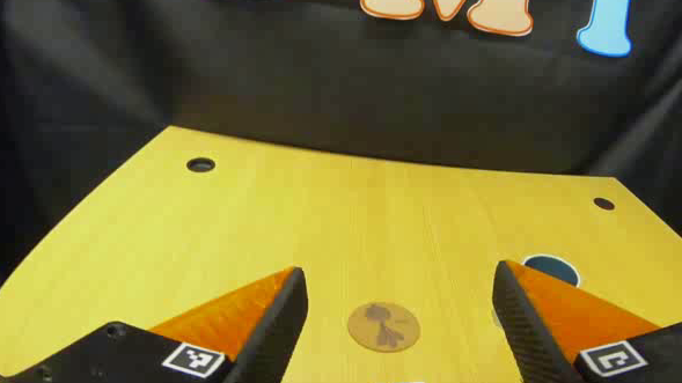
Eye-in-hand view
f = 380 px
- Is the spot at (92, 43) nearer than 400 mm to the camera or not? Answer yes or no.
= no
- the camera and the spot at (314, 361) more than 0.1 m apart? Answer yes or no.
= yes
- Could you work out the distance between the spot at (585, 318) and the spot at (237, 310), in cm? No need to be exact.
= 11
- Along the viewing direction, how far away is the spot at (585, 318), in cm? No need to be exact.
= 9
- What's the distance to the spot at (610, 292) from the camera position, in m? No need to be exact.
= 0.44
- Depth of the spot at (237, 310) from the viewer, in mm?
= 117
